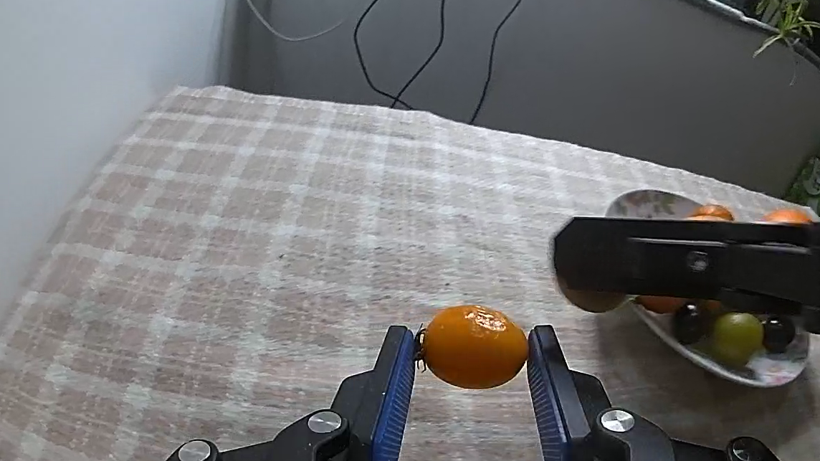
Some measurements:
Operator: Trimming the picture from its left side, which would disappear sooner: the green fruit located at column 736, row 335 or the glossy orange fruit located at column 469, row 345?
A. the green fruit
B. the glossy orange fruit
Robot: B
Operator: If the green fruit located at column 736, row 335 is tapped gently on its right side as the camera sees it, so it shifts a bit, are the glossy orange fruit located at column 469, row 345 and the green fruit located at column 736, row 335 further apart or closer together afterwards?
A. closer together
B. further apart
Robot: A
